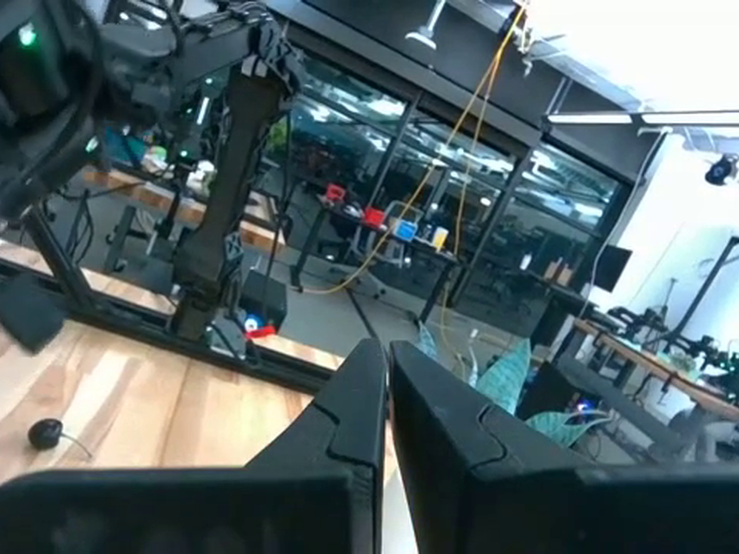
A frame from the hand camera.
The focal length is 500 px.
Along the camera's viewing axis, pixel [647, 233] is 4.69 m out.
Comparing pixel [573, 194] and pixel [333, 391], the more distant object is pixel [573, 194].
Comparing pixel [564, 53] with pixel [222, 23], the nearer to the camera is pixel [222, 23].
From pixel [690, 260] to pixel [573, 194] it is 1.16 m.
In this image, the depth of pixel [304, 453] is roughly 0.06 m.
